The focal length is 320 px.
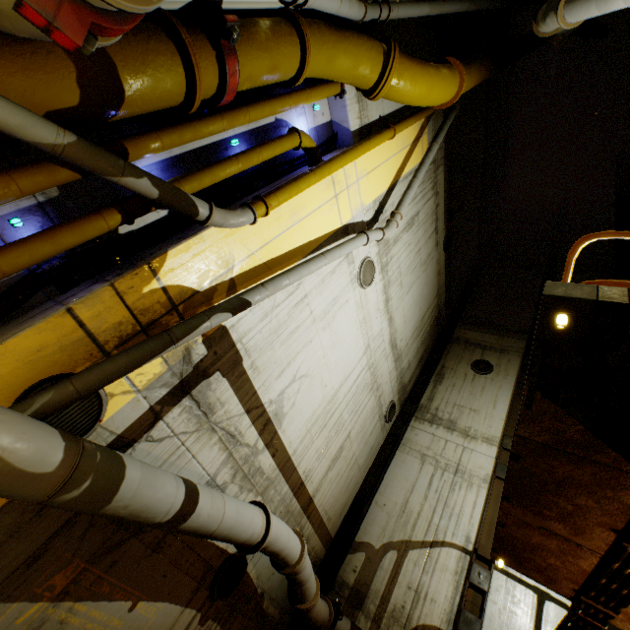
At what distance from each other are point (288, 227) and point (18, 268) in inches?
144

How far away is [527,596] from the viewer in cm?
750

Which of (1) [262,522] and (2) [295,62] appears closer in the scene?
(1) [262,522]

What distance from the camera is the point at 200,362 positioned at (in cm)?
455

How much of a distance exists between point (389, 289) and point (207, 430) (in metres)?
6.53

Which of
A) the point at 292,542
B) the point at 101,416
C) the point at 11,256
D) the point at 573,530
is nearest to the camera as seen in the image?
the point at 11,256

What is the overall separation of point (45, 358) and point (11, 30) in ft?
8.53

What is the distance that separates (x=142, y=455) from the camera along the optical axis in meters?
4.08

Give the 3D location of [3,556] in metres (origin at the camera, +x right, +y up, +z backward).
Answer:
(-3.07, -2.38, -3.11)

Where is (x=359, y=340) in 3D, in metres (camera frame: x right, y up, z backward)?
(1.20, -0.67, -8.45)

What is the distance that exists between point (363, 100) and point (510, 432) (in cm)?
1090

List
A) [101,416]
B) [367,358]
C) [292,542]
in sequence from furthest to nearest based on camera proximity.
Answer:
[367,358] → [292,542] → [101,416]

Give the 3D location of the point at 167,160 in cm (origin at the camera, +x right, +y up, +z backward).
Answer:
(-194, 203, -415)

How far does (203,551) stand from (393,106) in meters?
10.1

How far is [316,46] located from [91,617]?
8.51 m

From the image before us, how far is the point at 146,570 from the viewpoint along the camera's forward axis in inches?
174

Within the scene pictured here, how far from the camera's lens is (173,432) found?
4.39 meters

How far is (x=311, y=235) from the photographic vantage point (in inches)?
239

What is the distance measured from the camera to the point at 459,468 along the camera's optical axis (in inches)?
400

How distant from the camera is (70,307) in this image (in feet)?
10.5

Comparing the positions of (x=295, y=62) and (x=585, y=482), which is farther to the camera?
(x=295, y=62)

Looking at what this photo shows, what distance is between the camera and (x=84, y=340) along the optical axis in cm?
334
